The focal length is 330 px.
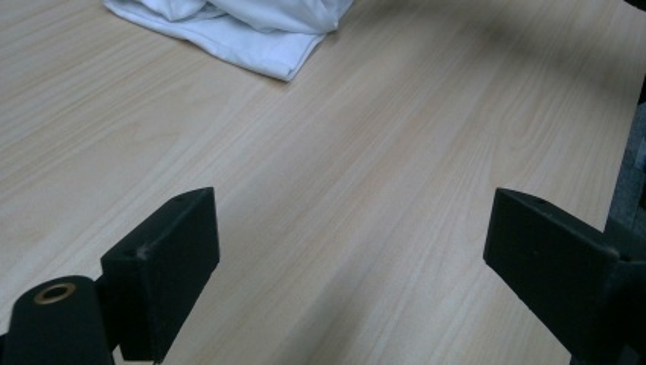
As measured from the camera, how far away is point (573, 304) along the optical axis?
7.0cm

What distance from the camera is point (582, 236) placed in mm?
69

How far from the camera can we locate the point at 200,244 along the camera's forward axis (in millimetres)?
85

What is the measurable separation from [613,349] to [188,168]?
0.594 ft

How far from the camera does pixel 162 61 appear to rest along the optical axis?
214mm

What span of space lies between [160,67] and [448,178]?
0.195 meters

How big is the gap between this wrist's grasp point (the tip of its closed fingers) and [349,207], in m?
0.072

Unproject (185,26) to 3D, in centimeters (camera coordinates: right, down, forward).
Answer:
(-9.6, -10.9, 22.9)

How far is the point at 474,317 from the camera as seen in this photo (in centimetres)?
16.6

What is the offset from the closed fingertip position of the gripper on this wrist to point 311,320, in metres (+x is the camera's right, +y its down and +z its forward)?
(-0.015, 0.057, 0.042)

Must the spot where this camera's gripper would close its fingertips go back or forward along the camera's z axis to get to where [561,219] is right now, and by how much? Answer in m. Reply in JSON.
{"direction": "back", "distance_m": 0.039}

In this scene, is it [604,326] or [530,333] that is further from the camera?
[530,333]

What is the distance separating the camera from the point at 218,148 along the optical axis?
0.190m

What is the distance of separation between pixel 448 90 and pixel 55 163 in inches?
9.77

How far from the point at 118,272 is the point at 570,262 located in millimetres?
92

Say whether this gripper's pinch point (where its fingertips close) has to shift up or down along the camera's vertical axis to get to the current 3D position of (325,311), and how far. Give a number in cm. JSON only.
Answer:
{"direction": "down", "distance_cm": 5.4}

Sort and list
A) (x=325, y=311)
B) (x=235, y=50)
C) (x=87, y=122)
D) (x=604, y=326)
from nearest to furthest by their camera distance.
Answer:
(x=604, y=326) < (x=325, y=311) < (x=87, y=122) < (x=235, y=50)

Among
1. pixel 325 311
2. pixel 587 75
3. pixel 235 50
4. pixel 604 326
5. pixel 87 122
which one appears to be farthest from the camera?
pixel 587 75

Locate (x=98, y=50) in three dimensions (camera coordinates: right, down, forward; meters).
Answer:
(-0.144, -0.085, 0.210)

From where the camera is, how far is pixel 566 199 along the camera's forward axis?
20.8cm

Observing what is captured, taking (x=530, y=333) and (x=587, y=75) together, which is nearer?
(x=530, y=333)

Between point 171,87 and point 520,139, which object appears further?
point 520,139

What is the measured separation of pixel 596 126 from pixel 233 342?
0.932 ft

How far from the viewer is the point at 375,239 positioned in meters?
0.178

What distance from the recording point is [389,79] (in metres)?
0.236

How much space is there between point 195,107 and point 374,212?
12.4cm

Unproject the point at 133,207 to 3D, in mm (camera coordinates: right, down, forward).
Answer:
(-97, 13, 168)
